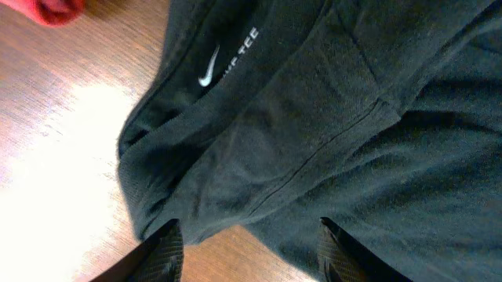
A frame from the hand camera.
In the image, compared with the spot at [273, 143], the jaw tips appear lower.
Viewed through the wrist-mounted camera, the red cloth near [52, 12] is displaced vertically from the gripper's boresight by 0.074 m up.
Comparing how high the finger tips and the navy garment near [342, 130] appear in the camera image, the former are lower.
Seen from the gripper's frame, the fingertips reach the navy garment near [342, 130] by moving 0.036 m to the right, 0.032 m up and 0.021 m forward.
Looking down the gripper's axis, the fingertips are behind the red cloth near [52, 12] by 0.053 m.
